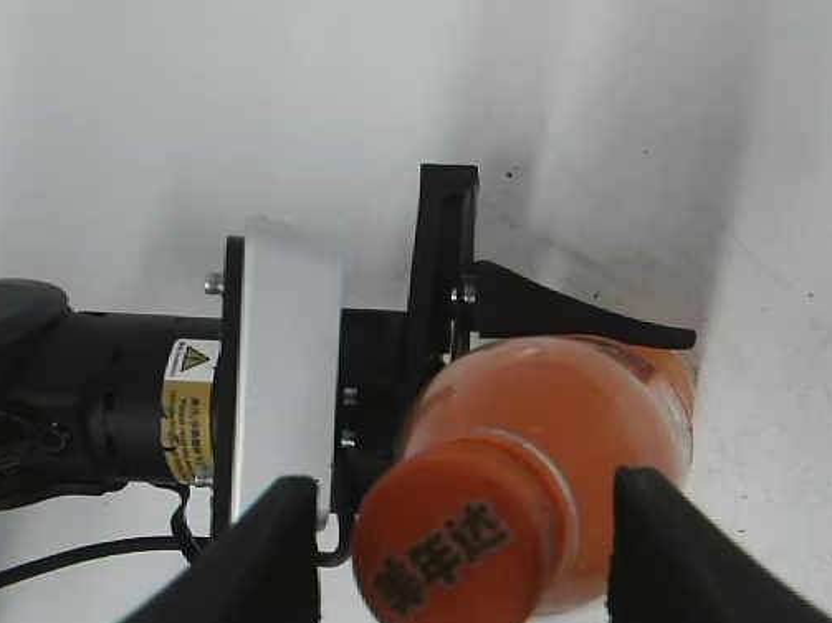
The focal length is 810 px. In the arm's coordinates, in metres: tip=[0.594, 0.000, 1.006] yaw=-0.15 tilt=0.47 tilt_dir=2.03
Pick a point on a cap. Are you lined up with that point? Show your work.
Cap: pixel (450, 554)
Going straight down, the gripper lands at: (465, 537)
Offset right in the image ~ 0.002 m
Offset up in the image ~ 0.001 m
Image right, in the arm's axes = (cos(yaw), sin(yaw)) = (cos(-0.15), sin(-0.15)) = (0.989, -0.149)
Image up, in the arm's axes = (-sin(yaw), cos(yaw)) = (0.149, 0.989)
Move = offset right * image right + offset up * image up = 0.002 * (0.989, -0.149) + 0.001 * (0.149, 0.989) = (0.002, 0.001) m
New position = tip + move = (0.594, 0.000) + (0.002, 0.001) = (0.596, 0.001) m
Distance to move = sqrt(0.002**2 + 0.001**2) = 0.002 m
Lined up (within 0.02 m)? 0.002 < 0.02, so yes
